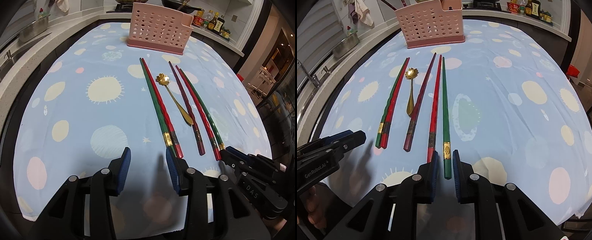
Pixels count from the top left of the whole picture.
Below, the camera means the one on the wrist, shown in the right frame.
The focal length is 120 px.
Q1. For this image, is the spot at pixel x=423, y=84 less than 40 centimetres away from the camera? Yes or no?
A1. yes

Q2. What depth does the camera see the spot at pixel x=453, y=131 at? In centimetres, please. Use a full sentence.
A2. In this image, the depth of the spot at pixel x=453, y=131 is roughly 14.3 centimetres.

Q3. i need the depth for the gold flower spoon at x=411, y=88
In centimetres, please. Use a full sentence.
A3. The gold flower spoon at x=411, y=88 sits 20.1 centimetres from the camera.

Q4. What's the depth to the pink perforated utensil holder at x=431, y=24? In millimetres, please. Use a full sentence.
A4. The depth of the pink perforated utensil holder at x=431, y=24 is 250 millimetres.

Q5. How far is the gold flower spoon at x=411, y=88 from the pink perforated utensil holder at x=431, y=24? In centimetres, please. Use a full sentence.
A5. Going straight from the gold flower spoon at x=411, y=88 to the pink perforated utensil holder at x=431, y=24 covers 21.3 centimetres.

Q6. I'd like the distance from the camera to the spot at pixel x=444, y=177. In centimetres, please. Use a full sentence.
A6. The spot at pixel x=444, y=177 has a depth from the camera of 11.5 centimetres.

